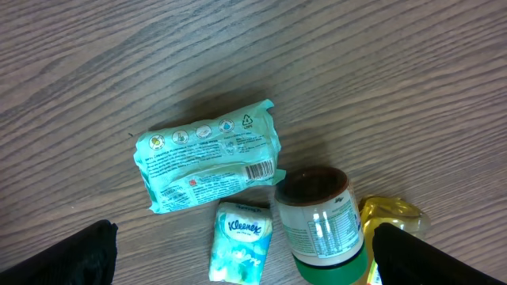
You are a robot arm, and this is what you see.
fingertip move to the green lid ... 6.6 cm to the right; 11.3 cm down; 7.3 cm forward
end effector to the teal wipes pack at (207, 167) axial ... 11.8 cm
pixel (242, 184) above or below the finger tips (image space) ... Above
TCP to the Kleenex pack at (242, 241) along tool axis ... 10.3 cm
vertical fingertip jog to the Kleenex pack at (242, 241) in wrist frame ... 10.9 cm down
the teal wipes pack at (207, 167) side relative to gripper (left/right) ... Left
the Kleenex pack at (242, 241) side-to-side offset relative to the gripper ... 0.9 cm to the left
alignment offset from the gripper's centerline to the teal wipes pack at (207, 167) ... 3.8 cm to the left; 4.0 cm down
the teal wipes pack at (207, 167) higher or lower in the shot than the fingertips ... Higher
